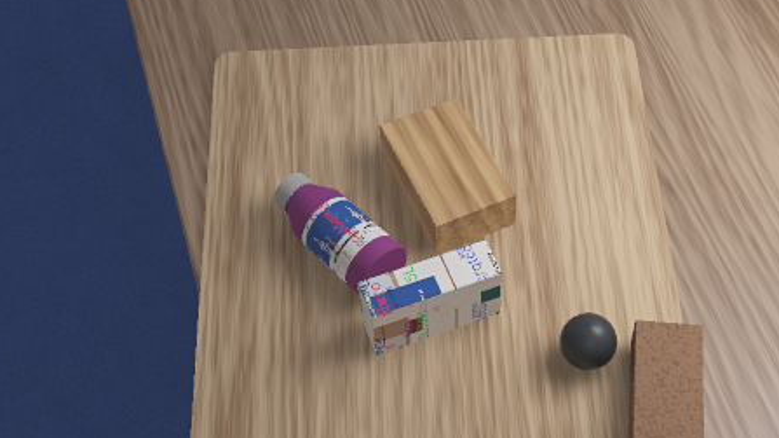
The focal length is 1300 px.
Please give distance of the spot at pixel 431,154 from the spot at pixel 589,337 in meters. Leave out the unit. 0.192
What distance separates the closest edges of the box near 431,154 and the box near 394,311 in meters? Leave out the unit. 0.034
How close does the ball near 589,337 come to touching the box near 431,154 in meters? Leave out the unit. 0.102
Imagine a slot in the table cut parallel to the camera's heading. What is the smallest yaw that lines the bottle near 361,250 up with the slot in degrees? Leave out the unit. 38
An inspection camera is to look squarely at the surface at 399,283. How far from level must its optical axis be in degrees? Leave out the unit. 90
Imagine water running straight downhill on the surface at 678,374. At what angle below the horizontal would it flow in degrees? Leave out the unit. 0
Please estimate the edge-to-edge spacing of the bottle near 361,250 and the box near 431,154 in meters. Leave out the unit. 0.026
